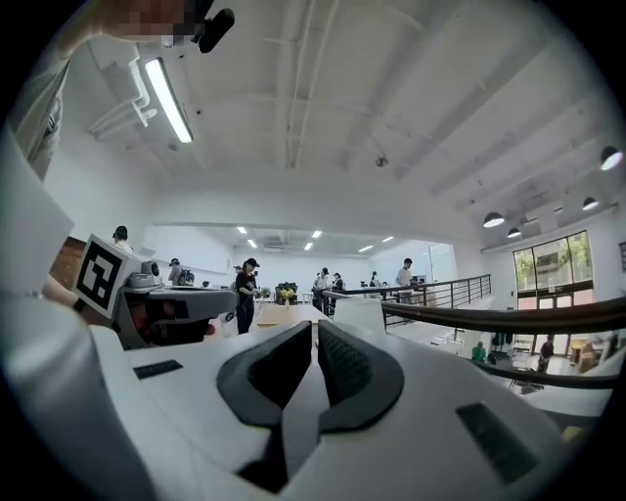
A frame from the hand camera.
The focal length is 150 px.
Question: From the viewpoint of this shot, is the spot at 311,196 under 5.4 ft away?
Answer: no

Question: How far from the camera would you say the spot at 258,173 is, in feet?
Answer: 9.2 ft

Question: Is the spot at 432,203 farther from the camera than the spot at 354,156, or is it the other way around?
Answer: the spot at 432,203

